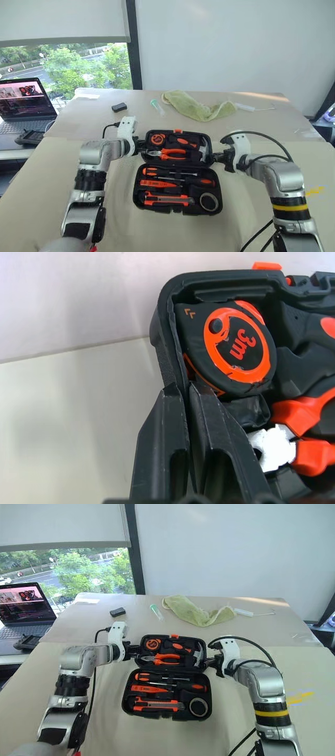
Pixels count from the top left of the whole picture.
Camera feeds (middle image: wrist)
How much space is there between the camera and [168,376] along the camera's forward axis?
103 millimetres

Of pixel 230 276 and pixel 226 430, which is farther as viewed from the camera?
pixel 230 276

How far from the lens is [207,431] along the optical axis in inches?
2.49

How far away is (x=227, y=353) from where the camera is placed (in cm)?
10.5

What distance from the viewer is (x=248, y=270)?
5.12 inches

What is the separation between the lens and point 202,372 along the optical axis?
0.318ft

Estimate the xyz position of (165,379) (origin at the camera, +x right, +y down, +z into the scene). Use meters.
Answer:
(-0.001, 0.001, 0.107)

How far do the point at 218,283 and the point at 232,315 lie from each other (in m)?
0.02

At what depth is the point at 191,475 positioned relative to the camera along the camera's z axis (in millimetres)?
74

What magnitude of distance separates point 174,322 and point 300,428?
85mm

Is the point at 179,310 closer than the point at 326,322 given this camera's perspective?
Yes

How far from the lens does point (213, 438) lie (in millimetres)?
62

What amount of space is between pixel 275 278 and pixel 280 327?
0.101 feet

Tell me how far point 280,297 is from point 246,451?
116 mm

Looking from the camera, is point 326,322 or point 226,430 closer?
point 226,430

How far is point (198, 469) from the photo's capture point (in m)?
0.07

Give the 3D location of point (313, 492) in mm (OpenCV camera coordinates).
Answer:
(76, 59, 110)

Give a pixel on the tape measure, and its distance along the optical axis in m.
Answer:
(234, 345), 0.108 m
